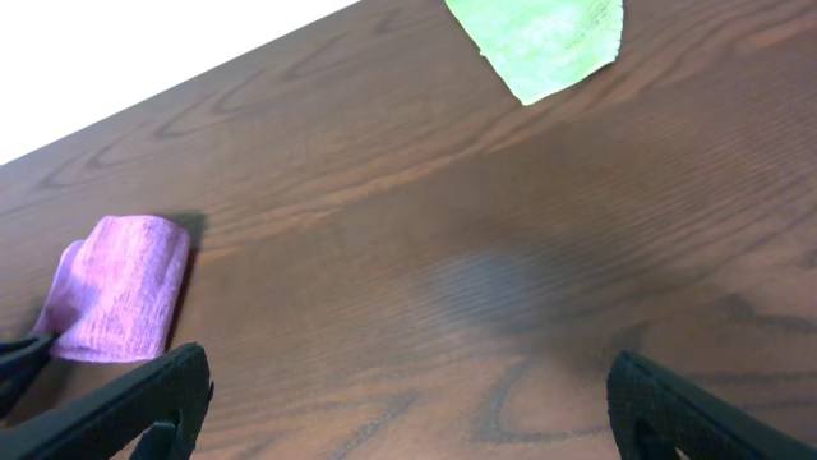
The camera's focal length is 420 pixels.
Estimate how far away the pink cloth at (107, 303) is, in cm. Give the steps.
True size ≈ 13.8 cm
Edge pixels: (93, 361), (130, 216)
Size in pixels = sqrt((130 - 93)^2 + (361 - 216)^2) = 150 px
Depth = focal length * true size / size in pixels = 420 * 13.8 / 150 = 38.6 cm
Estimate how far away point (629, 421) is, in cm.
8.6
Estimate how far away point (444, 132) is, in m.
0.406
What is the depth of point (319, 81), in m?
0.515
